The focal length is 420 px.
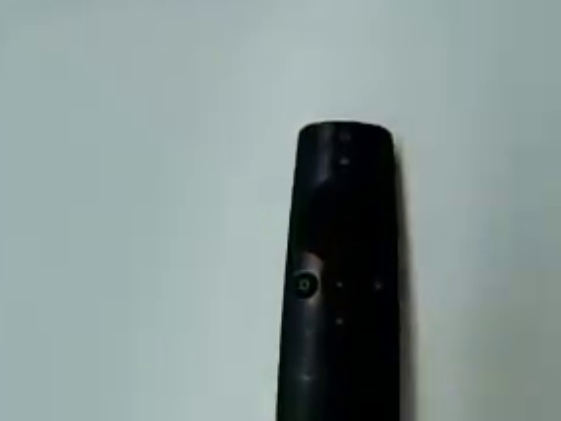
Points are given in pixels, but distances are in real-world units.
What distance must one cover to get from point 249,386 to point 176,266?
0.193 feet

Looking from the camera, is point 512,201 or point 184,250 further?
point 184,250

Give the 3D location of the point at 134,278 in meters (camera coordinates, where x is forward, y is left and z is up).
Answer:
(0.176, 0.065, -0.029)

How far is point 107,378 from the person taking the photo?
16.3cm

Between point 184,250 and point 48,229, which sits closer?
point 184,250

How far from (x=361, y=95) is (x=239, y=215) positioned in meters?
0.08

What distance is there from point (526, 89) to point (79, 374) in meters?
0.25

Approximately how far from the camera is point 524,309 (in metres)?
0.13

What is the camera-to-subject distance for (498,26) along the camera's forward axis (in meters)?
0.18

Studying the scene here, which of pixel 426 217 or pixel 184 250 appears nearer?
pixel 426 217

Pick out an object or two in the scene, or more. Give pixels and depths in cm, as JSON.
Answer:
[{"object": "clamped remote", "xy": [339, 325], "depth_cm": 11.8}]

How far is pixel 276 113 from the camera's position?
0.19 metres

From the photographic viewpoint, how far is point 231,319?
15.9 cm

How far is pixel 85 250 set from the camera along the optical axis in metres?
0.19

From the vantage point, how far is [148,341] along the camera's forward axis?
164 mm

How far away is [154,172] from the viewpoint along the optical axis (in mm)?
194

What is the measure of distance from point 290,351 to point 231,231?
0.215 ft

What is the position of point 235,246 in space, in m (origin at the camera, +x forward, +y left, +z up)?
(0.169, 0.019, -0.015)
